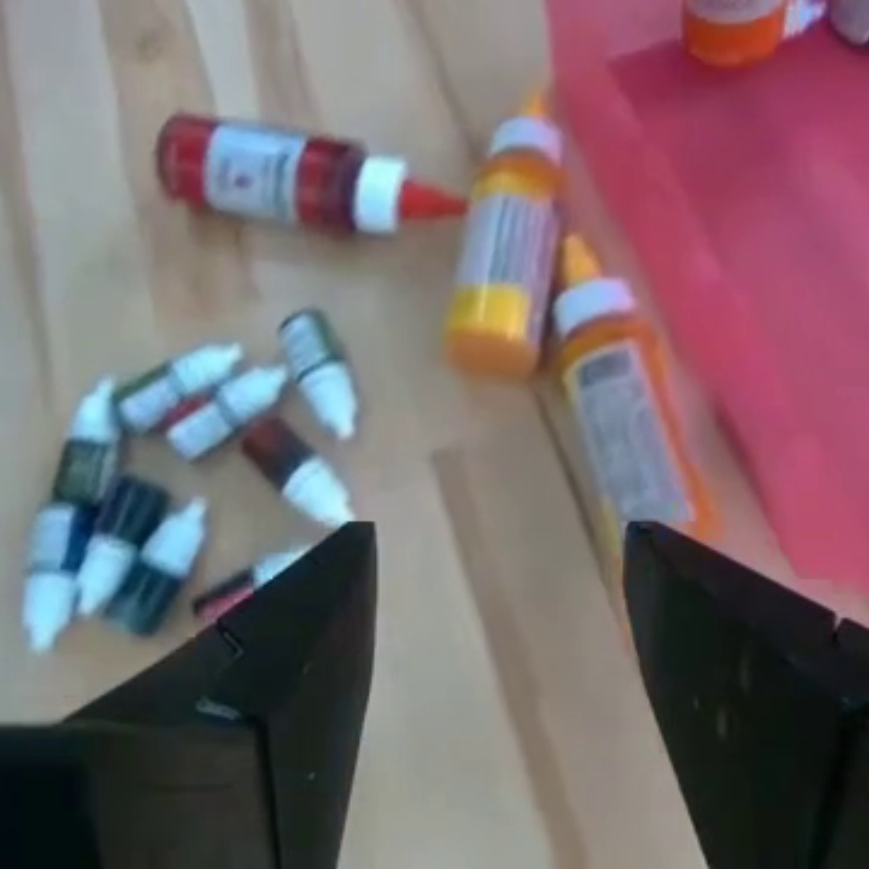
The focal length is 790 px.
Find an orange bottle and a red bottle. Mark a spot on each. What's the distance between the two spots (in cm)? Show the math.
Orange bottle: pixel (609, 341), depth ≈ 25.8 cm
Red bottle: pixel (266, 172), depth ≈ 29.3 cm
Offset in the image plane ≈ 13.8 cm
Depth offset = 29.3 − 25.8 = 3.5 cm
Total distance = √(offset in the image plane² + depth offset²) = √(13.8² + 3.5²) = 14.2 cm
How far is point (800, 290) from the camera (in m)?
0.293
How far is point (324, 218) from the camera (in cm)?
29.8
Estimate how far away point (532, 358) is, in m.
0.270
